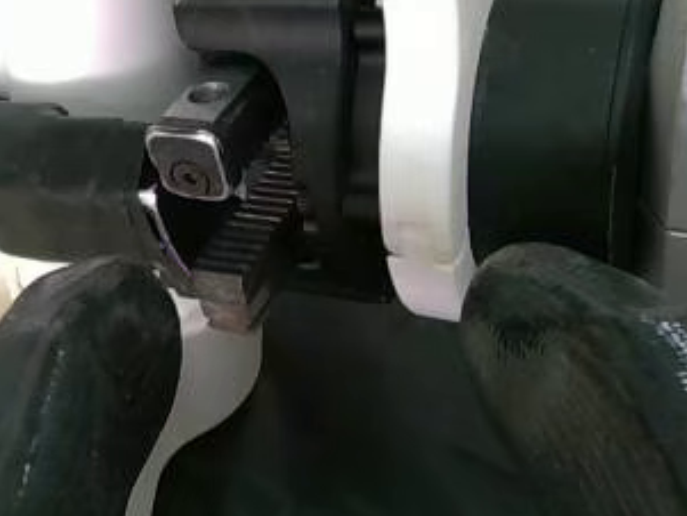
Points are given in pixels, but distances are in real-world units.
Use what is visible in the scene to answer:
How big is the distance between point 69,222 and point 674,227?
0.256ft

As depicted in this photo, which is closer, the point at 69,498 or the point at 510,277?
the point at 69,498

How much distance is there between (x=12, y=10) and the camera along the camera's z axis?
0.137 m

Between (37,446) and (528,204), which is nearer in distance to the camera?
(37,446)

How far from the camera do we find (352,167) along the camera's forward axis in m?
0.124

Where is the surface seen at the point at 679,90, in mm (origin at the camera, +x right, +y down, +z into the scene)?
(35, -18, 101)

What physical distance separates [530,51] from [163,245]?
0.053 metres

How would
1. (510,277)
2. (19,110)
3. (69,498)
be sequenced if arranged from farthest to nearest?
1. (19,110)
2. (510,277)
3. (69,498)

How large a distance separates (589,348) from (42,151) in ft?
0.278

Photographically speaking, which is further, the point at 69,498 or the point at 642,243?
the point at 642,243

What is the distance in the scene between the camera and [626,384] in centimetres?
7.2

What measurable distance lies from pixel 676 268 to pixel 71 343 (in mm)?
70

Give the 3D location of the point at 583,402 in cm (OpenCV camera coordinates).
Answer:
(1.9, 1.2, 7.7)

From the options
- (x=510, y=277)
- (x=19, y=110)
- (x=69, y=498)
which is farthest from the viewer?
(x=19, y=110)

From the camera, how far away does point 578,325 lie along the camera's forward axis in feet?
0.263

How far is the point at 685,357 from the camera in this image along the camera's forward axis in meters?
0.073

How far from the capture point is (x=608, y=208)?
11.5cm

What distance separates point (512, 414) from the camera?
93mm

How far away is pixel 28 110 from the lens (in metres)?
0.137

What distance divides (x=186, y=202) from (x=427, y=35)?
0.127ft

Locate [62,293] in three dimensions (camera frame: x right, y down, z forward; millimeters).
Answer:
(-25, 3, 82)

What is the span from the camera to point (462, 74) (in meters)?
0.111

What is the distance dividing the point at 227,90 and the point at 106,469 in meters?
0.064
